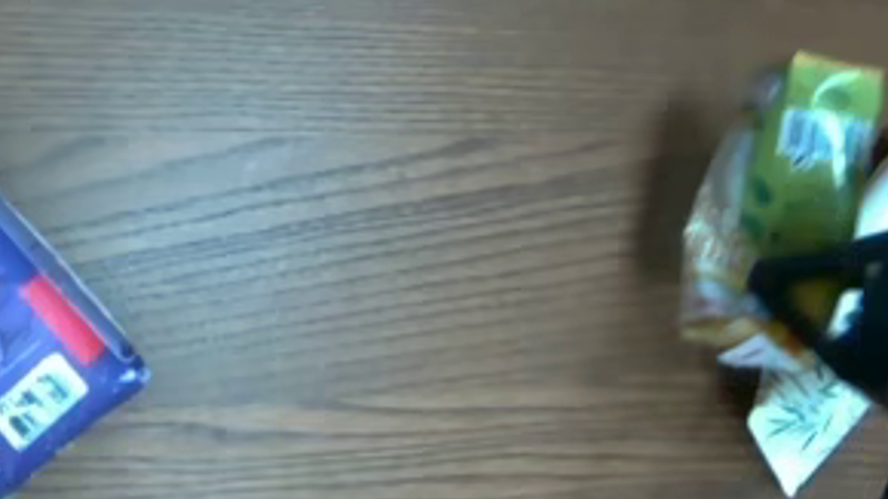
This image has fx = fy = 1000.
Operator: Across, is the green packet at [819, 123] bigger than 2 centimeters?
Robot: yes
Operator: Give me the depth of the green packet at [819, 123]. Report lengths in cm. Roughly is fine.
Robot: around 42 centimeters
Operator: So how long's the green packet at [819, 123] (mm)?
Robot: around 87 millimeters
